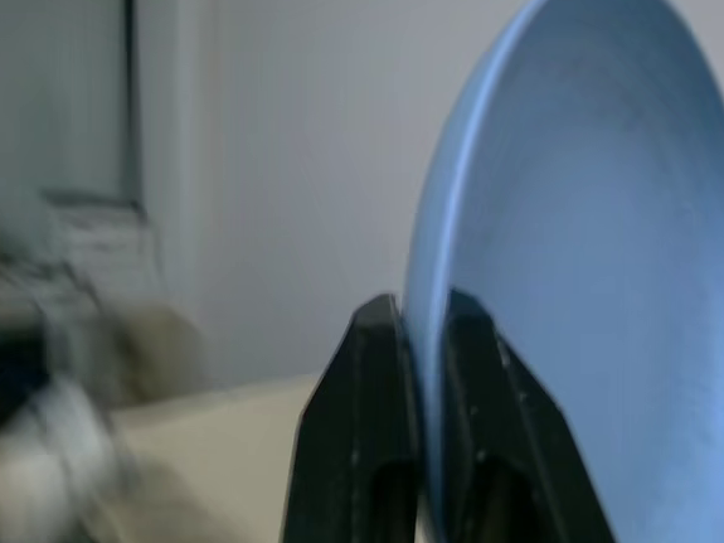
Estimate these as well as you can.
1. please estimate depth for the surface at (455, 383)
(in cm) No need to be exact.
Estimated at 7 cm.
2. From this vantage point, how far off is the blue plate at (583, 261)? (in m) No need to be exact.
Depth: 0.14 m.
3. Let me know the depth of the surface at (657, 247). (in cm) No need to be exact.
The depth is 17 cm.
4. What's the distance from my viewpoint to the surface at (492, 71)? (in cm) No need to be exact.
Roughly 8 cm.
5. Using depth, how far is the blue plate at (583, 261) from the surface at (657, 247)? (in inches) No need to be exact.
Looks like 2 in.
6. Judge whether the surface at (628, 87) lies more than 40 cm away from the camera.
no
